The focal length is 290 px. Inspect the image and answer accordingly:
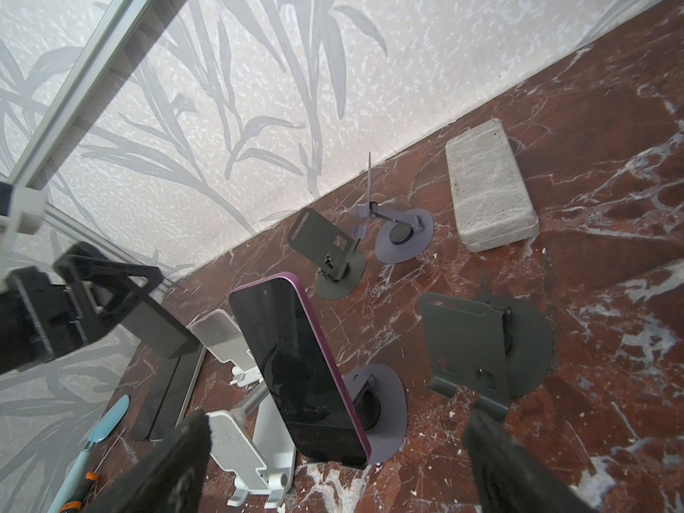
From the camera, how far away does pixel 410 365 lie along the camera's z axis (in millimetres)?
278

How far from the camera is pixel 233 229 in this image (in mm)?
724

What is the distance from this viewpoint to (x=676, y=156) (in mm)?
249

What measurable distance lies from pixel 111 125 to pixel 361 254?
55.3cm

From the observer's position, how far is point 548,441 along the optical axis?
7.69 inches

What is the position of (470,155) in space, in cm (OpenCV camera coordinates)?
(15.1, -11.0, 34.4)

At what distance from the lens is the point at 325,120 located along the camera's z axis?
52.4 centimetres

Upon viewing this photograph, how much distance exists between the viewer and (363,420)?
10.51 inches

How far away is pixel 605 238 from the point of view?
0.802ft

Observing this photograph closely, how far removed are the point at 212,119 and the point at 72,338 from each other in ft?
1.451

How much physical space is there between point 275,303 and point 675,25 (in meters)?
0.504

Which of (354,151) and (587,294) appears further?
(354,151)

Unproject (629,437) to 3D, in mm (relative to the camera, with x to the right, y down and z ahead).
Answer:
(173, 101, 176)

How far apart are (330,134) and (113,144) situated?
1.471 ft

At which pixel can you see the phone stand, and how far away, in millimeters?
[387, 399], 271 millimeters

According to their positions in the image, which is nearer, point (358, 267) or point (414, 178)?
point (358, 267)

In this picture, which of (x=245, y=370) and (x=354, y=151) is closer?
(x=245, y=370)

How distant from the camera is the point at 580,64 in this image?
1.225 feet
